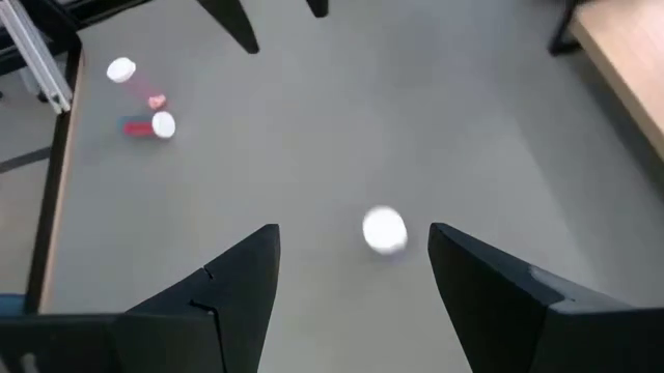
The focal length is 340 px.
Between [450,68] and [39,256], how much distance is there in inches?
17.71

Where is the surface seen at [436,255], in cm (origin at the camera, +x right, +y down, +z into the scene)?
(3.3, 2.1, 10.3)

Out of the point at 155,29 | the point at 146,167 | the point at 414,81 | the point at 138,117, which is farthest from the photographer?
the point at 155,29

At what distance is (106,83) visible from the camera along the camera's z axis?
0.42 metres

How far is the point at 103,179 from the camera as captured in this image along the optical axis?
35.9cm

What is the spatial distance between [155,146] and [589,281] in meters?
0.41

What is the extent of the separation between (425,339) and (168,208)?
258 mm

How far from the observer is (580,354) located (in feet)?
0.17

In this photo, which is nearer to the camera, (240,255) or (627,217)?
(240,255)

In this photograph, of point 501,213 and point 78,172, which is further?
point 78,172

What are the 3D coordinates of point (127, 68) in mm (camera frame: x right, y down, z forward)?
(-199, -116, 328)

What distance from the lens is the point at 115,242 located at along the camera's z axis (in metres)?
0.33

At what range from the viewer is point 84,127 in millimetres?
396

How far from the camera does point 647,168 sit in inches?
9.78

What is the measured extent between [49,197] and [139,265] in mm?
157

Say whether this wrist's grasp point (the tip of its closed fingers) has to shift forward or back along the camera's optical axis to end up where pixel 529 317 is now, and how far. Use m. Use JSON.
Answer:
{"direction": "back", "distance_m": 0.045}

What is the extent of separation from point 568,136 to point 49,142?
54.9cm

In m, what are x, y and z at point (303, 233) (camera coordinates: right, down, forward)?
(-0.023, 0.040, 0.287)

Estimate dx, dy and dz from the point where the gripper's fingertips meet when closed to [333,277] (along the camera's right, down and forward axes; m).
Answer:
(-0.008, 0.054, 0.159)

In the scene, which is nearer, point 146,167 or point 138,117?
point 146,167

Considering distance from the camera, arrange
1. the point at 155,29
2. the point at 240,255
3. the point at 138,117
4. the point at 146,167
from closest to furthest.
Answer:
the point at 240,255, the point at 146,167, the point at 138,117, the point at 155,29

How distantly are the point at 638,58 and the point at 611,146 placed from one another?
0.210ft

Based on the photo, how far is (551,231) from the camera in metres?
0.25

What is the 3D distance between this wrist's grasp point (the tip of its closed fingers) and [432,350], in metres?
0.17

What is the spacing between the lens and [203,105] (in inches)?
14.46

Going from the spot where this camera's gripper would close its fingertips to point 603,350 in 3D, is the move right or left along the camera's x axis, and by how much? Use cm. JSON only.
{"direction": "right", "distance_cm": 3.0}

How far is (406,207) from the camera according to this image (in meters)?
0.28
